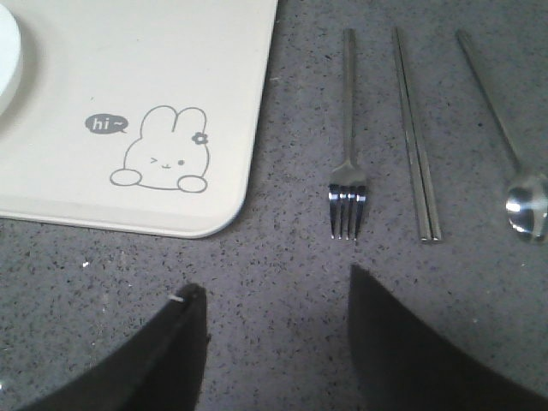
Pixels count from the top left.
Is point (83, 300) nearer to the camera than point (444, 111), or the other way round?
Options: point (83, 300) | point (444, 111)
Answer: point (83, 300)
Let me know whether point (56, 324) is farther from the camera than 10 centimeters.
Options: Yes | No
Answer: Yes
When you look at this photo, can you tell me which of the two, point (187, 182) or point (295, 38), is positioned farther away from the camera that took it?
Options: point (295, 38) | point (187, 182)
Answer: point (295, 38)
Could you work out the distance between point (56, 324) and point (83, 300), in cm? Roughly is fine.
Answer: 2 centimeters
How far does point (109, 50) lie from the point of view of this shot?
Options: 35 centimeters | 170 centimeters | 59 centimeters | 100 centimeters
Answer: 35 centimeters
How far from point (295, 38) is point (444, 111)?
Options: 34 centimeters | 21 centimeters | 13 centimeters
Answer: 13 centimeters
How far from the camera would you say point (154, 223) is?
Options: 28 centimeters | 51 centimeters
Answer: 28 centimeters
